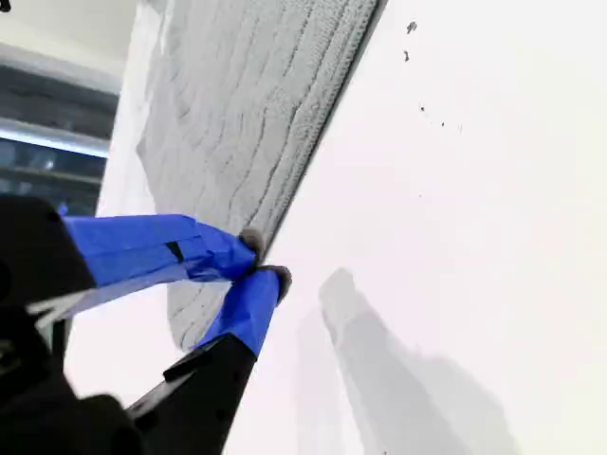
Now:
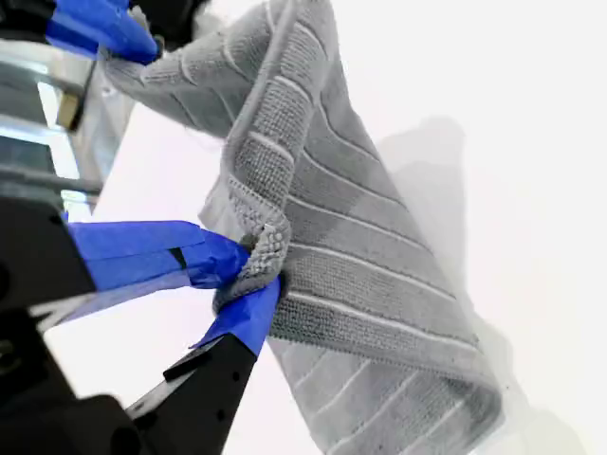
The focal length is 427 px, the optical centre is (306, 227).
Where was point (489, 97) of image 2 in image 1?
out of view
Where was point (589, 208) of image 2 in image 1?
out of view
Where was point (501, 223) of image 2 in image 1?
out of view
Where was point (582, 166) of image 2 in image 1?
out of view
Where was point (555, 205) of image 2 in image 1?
out of view
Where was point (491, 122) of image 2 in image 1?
out of view
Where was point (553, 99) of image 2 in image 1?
out of view
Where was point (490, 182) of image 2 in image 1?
out of view
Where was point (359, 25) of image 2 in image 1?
out of view
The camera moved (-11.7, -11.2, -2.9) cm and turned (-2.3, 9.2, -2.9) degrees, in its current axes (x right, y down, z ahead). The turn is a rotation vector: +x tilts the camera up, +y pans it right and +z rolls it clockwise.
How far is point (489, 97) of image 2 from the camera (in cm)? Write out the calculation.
In image 1: out of view, so can't triangulate
Depth by eye ~ 21.9 cm
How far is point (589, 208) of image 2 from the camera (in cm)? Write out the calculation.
In image 1: out of view, so can't triangulate
Depth by eye ~ 18.0 cm
